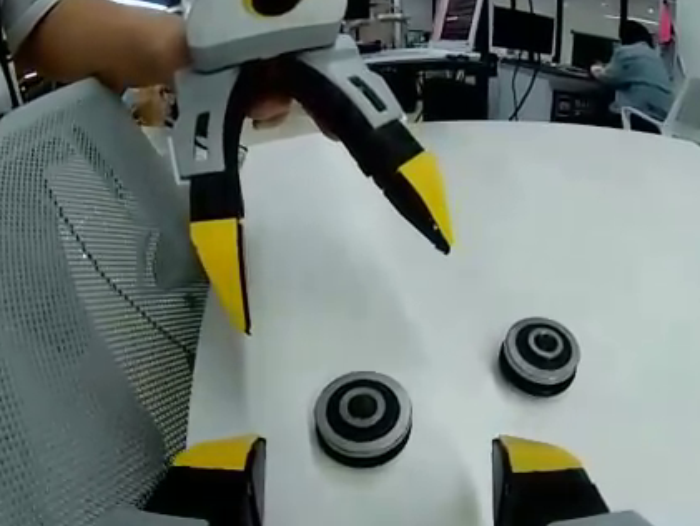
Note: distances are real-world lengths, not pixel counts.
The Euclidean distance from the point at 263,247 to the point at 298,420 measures 16cm.
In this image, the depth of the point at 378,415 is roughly 13cm.
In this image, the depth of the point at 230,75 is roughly 15cm.
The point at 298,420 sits 16cm from the camera.
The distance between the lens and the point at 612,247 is 24cm.
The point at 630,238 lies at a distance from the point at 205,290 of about 37cm.
